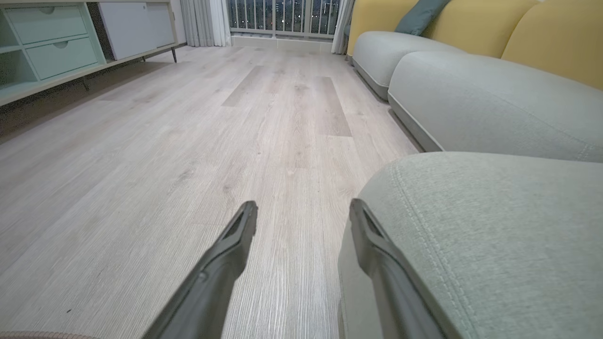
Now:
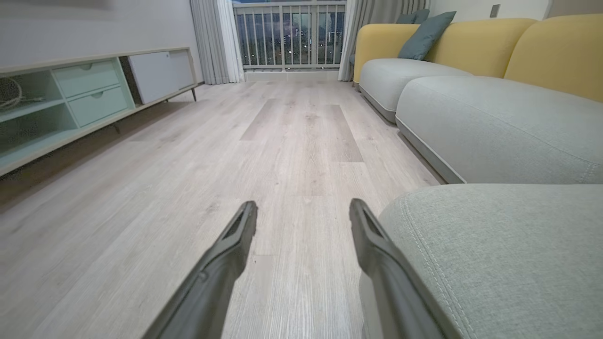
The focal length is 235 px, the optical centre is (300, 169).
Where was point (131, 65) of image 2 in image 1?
[101, 14]
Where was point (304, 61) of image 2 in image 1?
[296, 29]
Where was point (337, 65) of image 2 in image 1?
[331, 36]
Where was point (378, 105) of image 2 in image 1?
[370, 79]
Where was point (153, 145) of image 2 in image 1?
[126, 105]
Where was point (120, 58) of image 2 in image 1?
[88, 4]
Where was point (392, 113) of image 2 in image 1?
[384, 88]
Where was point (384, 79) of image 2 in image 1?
[378, 52]
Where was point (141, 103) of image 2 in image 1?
[113, 59]
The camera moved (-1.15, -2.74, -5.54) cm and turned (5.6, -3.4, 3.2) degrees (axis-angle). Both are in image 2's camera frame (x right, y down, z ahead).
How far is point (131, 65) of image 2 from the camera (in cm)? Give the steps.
Same point in image 1: (101, 14)
Lens distortion: too large to triangulate
Estimated depth ≈ 155.8 cm
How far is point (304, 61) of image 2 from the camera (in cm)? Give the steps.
Same point in image 1: (296, 29)
Lens distortion: small
Without the rotation = (296, 29) rotated by (-5.6, 3.4, -3.2) degrees = (303, 59)
Shift in y = 59 - 61 = -2 px, too small to triangulate
Estimated depth ≈ 382.0 cm
